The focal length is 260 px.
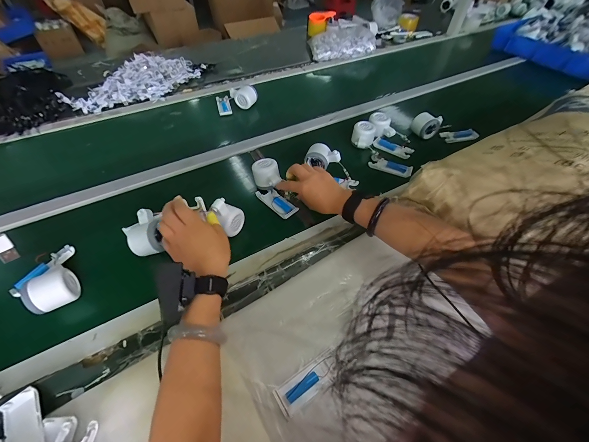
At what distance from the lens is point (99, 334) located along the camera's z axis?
40.3 centimetres

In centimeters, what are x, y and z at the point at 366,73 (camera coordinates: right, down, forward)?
(30.3, -62.4, 110.4)

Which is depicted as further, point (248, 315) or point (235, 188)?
point (235, 188)

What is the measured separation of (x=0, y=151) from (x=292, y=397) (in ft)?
3.041

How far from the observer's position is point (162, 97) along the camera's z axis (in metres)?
0.842

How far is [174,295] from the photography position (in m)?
0.322

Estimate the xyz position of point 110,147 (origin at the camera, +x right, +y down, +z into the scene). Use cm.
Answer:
(-51.6, -20.4, 73.2)

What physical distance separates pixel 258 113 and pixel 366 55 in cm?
55.2

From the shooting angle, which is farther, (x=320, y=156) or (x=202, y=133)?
(x=202, y=133)

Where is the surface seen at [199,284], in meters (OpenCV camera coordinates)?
(-0.122, 0.082, 0.338)

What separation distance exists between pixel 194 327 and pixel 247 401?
5.21 inches

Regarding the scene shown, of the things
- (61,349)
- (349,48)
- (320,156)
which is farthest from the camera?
(349,48)

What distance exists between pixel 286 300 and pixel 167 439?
239mm

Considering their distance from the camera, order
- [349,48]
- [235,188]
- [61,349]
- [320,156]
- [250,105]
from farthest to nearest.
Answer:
[349,48] → [250,105] → [235,188] → [320,156] → [61,349]

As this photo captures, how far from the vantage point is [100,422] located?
33.3 centimetres

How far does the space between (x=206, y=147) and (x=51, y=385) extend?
2.072 feet

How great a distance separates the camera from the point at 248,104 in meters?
0.809

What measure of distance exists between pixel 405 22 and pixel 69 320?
5.222 feet

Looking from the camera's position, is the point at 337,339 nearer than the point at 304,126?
Yes

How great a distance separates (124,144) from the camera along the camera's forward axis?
741mm

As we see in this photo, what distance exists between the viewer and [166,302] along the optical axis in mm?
320

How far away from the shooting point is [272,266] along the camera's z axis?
0.482 m

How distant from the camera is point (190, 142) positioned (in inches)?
30.75
